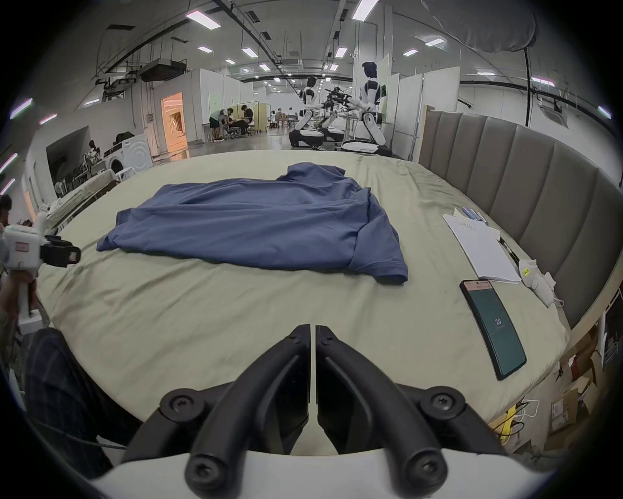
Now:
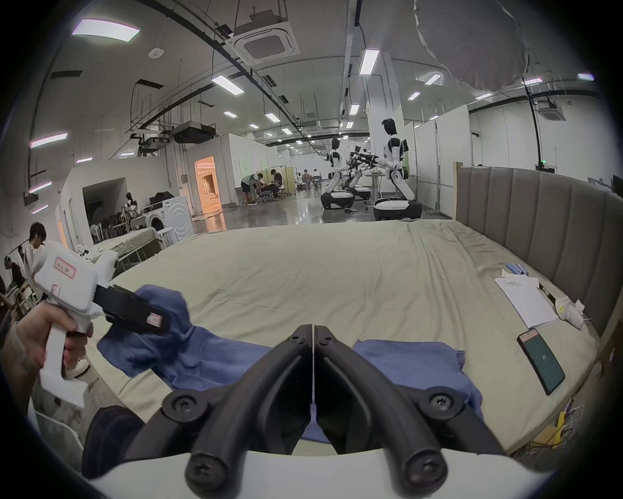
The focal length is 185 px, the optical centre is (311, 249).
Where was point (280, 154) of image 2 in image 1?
[256, 91]
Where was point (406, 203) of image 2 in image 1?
[375, 146]
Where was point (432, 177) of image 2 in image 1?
[409, 129]
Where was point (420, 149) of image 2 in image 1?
[402, 100]
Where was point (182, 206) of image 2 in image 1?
[142, 144]
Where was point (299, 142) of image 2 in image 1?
[277, 80]
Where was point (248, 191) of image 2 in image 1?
[216, 127]
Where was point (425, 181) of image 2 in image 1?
[401, 132]
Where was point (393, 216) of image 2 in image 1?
hidden
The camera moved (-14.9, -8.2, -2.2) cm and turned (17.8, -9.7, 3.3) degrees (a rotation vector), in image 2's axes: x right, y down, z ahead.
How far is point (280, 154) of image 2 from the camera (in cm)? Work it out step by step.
In image 1: (256, 91)
Lens distortion: too large to triangulate
Estimated depth ≈ 748.3 cm
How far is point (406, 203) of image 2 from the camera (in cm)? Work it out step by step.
In image 1: (375, 146)
Lens distortion: too large to triangulate
Estimated depth ≈ 234.0 cm
